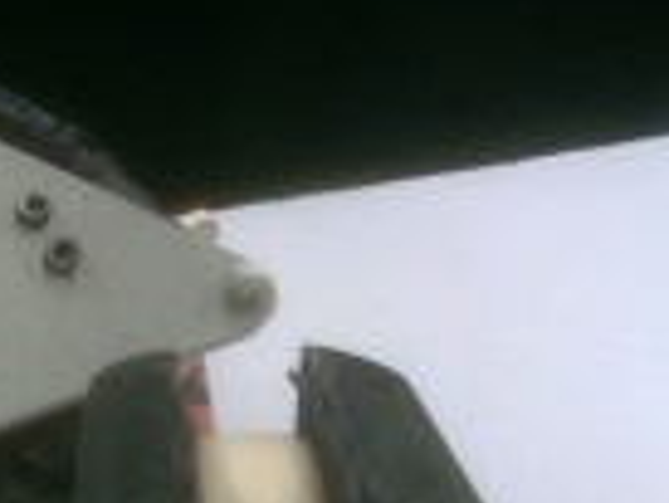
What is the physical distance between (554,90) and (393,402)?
1.333 meters

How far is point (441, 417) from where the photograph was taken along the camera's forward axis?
0.403m

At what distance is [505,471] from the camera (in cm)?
38.1

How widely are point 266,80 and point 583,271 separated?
66.4 cm

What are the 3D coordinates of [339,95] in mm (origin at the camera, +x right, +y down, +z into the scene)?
(-1, -164, 1172)

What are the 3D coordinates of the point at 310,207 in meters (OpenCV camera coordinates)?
(-0.014, -0.021, 0.528)

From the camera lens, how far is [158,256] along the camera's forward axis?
14.2 cm

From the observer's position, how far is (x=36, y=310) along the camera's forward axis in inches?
5.27

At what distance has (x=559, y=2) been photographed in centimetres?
132.3

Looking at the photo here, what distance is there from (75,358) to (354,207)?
0.399 m

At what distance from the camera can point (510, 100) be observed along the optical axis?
1343mm

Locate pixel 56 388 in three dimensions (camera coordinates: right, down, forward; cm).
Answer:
(-3.6, 1.7, 13.2)

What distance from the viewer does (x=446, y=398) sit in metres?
0.413

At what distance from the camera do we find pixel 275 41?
1092 mm

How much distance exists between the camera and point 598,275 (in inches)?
19.25
